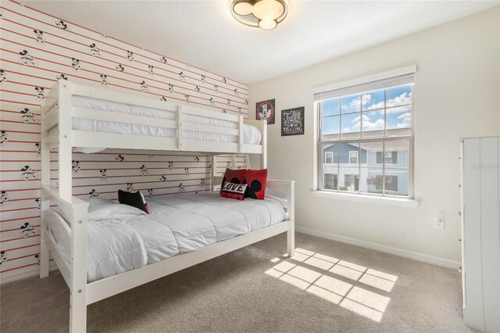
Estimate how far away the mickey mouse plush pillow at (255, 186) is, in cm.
262.3
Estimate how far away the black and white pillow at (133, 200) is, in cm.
198.0
